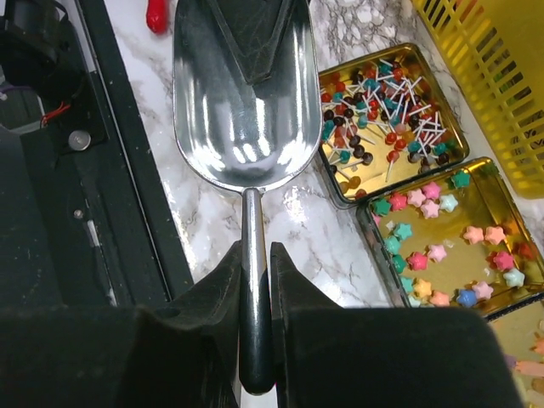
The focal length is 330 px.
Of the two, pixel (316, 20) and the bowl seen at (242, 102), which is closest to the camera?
the bowl seen at (242, 102)

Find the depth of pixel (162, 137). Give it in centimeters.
46.0 centimeters

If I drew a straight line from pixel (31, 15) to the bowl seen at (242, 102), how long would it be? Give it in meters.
0.354 meters

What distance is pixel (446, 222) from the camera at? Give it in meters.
0.438 meters

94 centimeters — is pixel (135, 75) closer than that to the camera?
yep

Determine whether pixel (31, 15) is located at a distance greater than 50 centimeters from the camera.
nope

